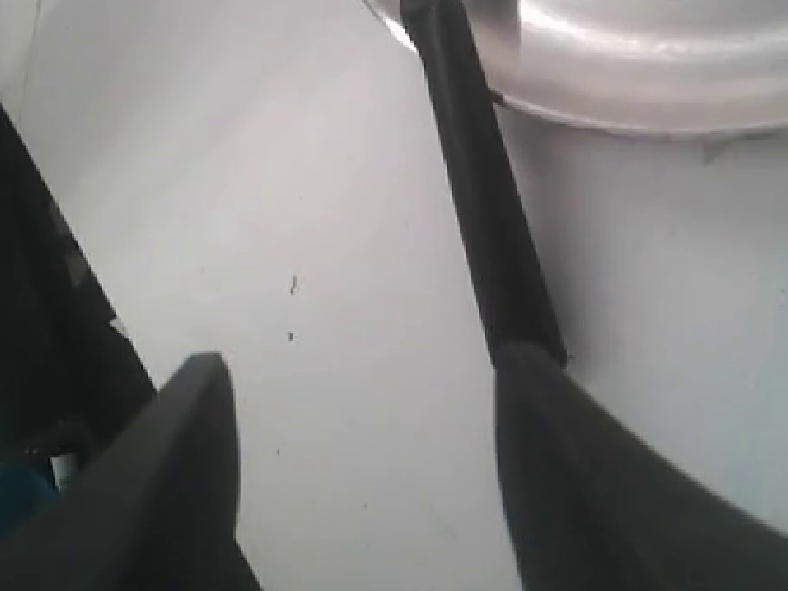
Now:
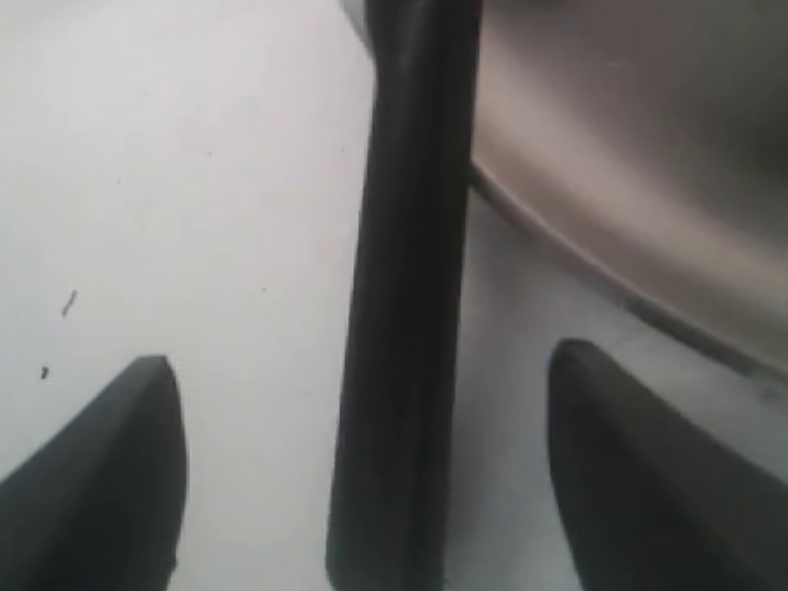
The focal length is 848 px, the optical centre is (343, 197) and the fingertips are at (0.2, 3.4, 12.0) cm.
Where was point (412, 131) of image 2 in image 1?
[450, 76]
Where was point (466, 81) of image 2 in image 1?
[473, 44]
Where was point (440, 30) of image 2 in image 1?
[449, 21]
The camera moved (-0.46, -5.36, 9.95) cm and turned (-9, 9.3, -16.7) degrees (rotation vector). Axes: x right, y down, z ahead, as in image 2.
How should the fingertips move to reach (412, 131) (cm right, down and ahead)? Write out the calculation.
In image 1: (450, 76)
Lens distortion: small
Without the rotation = (450, 76) rotated by (9, -9.3, 16.7) degrees = (365, -43)
Parallax in y = -43 - 131 = -174 px
Pixels from centre = -43 - 197 = -240 px
Depth = (focal length * move down - pixels from centre * move ahead) / parallax = (848 * (-5.36) - (-240) * 9.95) / (-174) = (-4545.28 - (-2388)) / (-174) = -2157.28 / (-174) = 12.4 cm
Right of the camera = (x - centre x) * depth / focal length = (412 - 343) * 12.4 / 848 = 1.0 cm
Down from the camera = (y - centre y) * depth / focal length = (131 - 197) * 12.4 / 848 = -1.0 cm
From the fingertips = (right, down, depth) - fingertips = (1.0, -1.0, 12.4) - (0.2, 3.4, 12.0) = (0.8, -4.4, 0.4) cm
Would closing now pinch that exact spot? no
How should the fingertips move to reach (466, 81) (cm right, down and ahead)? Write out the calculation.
In image 1: (473, 44)
Lens distortion: small
Without the rotation = (473, 44) rotated by (9, -9.3, 16.7) degrees = (397, -68)
Parallax in y = -68 - 81 = -149 px
Pixels from centre = -68 - 197 = -265 px
Depth = (focal length * move down - pixels from centre * move ahead) / parallax = (848 * (-5.36) - (-265) * 9.95) / (-149) = (-4545.28 - (-2636.75)) / (-149) = -1908.53 / (-149) = 12.8 cm
Right of the camera = (x - centre x) * depth / focal length = (466 - 343) * 12.8 / 848 = 1.9 cm
Down from the camera = (y - centre y) * depth / focal length = (81 - 197) * 12.8 / 848 = -1.8 cm
From the fingertips = (right, down, depth) - fingertips = (1.9, -1.8, 12.8) - (0.2, 3.4, 12.0) = (1.7, -5.2, 0.8) cm
Would closing now pinch that exact spot? no
